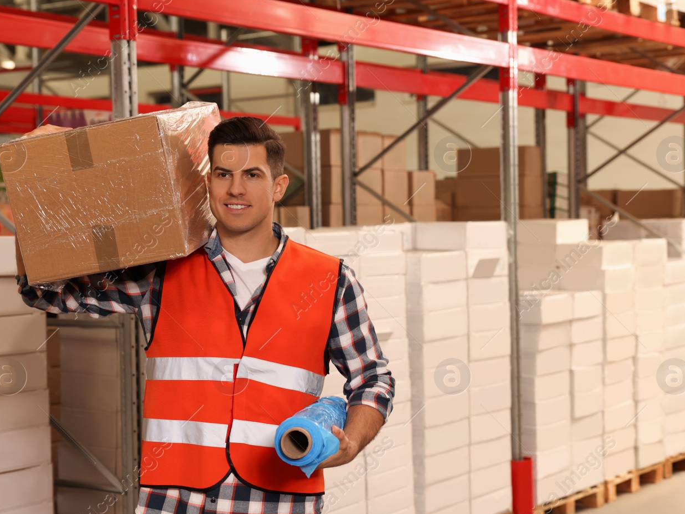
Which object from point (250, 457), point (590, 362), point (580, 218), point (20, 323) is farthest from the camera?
point (580, 218)

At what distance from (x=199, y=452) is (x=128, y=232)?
0.69 meters

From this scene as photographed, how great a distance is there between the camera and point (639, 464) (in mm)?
7243

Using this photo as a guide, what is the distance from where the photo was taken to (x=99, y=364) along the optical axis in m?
4.59

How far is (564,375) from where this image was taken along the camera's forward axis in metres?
6.52

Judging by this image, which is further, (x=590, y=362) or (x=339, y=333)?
(x=590, y=362)

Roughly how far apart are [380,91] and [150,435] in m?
16.8

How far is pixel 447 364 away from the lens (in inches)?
220

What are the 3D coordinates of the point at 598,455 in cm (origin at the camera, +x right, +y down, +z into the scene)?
(200, 155, 677)

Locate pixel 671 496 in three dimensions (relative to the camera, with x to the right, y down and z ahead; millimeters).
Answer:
(2695, 1962, 7100)

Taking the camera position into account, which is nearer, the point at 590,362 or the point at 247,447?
the point at 247,447

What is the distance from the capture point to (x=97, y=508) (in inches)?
182

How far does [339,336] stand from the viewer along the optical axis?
2572 mm

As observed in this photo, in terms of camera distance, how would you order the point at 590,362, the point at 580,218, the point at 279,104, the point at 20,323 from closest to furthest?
the point at 20,323 → the point at 590,362 → the point at 580,218 → the point at 279,104

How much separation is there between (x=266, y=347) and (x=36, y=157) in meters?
0.91

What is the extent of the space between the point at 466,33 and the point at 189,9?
13.0ft

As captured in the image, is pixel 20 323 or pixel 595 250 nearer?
pixel 20 323

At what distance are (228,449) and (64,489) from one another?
2.81 meters

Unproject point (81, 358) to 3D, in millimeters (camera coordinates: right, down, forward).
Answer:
(-1410, 547, 4692)

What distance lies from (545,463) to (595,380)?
86cm

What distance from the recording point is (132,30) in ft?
13.8

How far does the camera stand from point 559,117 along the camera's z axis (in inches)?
640

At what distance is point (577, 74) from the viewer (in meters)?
6.99
